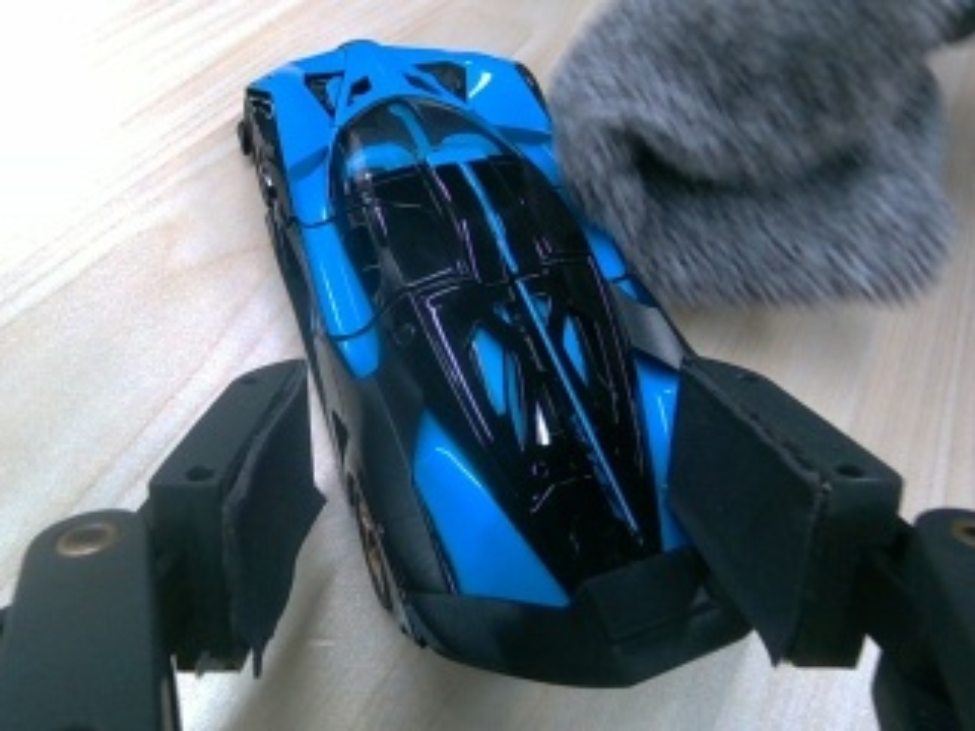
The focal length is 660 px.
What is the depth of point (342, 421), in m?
0.112
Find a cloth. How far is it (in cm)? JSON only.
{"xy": [760, 150], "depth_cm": 12.4}
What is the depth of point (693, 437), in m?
0.087
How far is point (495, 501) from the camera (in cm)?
10.3
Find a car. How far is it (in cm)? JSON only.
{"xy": [470, 306], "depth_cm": 11.6}
